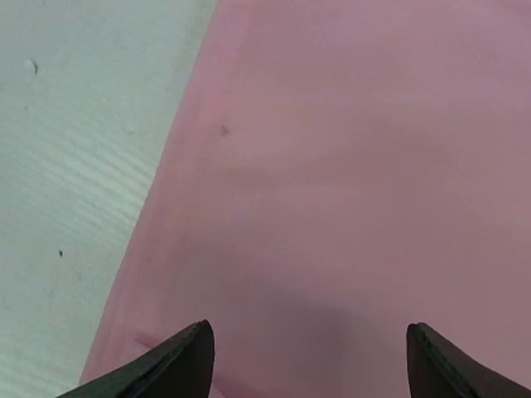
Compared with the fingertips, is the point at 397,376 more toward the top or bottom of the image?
bottom
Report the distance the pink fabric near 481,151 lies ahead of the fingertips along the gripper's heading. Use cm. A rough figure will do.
around 10cm
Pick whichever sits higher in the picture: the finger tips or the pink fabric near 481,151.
the pink fabric near 481,151
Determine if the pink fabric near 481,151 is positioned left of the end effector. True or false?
false
